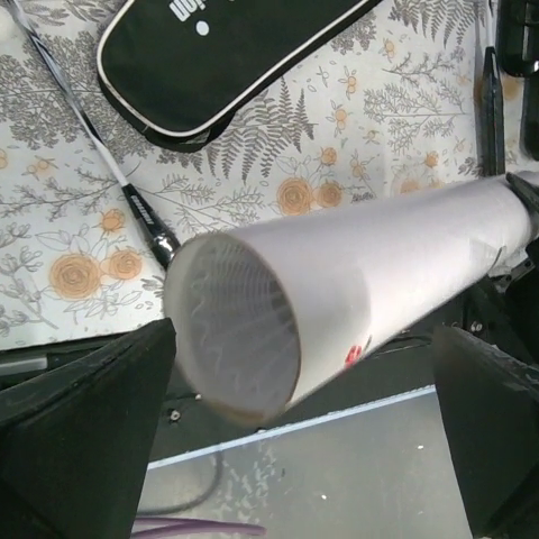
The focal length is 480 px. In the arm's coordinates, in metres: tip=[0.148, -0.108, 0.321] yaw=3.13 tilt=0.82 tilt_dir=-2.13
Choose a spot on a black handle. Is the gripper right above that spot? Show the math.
Black handle: at (160, 238)
Going straight down, the gripper lands at: (302, 335)
Gap right in the picture: about 0.020 m (measured in the arm's xy plane; from this camera angle, the point appears left of the landing spot)
Gap up in the picture: about -0.003 m
Picture right, in the arm's axes = (cos(yaw), sin(yaw)) = (cos(3.13), sin(3.13)) = (-1.000, 0.012)
Picture up, in the arm's axes = (-sin(yaw), cos(yaw)) = (-0.012, -1.000)
Move = gap right * picture right + gap up * picture up = 0.020 * (-1.000, 0.012) + (-0.003) * (-0.012, -1.000) = (-0.020, 0.003) m
Target = tip + move = (0.148, -0.108) + (-0.020, 0.003) = (0.128, -0.105) m
Distance to move = sqrt((-0.020)^2 + 0.003^2) = 0.02022 m
Lined up (within 0.02 m)? 0.02022 >= 0.02, so no
